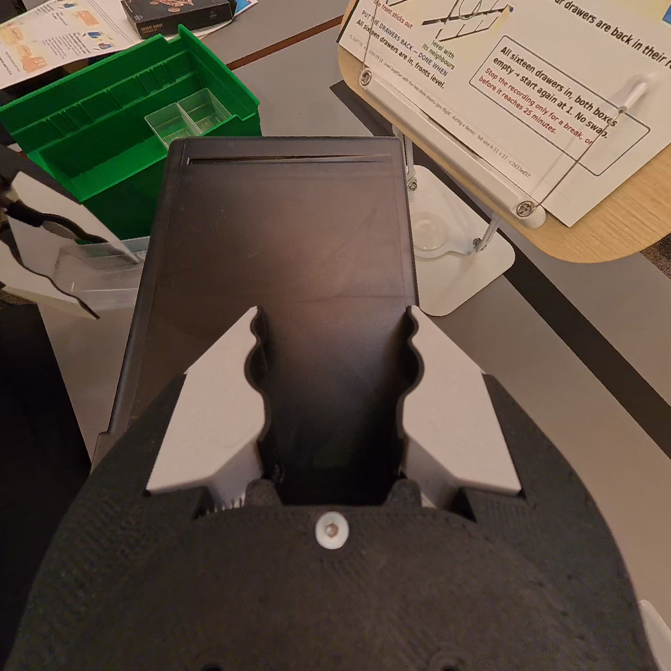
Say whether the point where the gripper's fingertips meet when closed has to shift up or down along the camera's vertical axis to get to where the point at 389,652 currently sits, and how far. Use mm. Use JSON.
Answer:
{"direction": "down", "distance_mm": 57}

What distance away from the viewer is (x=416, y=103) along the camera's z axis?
0.833ft

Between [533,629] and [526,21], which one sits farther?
[526,21]

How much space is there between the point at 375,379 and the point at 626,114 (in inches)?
9.81

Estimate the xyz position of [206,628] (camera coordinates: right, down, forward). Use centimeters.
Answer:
(-1.8, 4.1, 3.9)

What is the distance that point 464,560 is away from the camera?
0.151ft

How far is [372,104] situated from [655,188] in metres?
0.24

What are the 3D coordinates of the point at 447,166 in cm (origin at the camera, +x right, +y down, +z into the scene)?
(10.1, -15.2, 25.4)

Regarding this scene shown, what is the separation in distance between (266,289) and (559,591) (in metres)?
0.15

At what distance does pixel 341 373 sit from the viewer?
0.14 m

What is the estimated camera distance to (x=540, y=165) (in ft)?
0.71

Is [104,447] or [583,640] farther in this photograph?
[104,447]

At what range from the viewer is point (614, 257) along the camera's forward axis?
0.683 ft

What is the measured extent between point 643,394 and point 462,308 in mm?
234

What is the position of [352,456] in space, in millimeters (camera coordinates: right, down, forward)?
(8, 56, 131)

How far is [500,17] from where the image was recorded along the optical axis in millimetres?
214

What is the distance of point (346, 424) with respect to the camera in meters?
0.14

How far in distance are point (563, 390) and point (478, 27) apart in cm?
37.4

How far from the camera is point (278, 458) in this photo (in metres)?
0.13

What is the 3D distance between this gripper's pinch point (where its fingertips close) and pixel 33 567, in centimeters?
45.1

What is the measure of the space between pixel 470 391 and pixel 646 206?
23.1cm

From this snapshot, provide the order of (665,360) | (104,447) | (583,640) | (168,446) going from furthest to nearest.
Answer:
(665,360)
(104,447)
(168,446)
(583,640)

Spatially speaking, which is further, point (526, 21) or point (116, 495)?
point (526, 21)

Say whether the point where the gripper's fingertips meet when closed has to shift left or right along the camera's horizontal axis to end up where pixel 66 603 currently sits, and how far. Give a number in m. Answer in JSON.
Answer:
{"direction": "left", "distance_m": 0.042}

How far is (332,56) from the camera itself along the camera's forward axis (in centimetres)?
53.8

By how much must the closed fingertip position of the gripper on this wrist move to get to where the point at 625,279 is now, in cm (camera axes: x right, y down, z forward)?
(40.0, -6.2, 23.6)

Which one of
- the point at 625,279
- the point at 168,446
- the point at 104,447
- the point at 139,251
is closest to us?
the point at 168,446
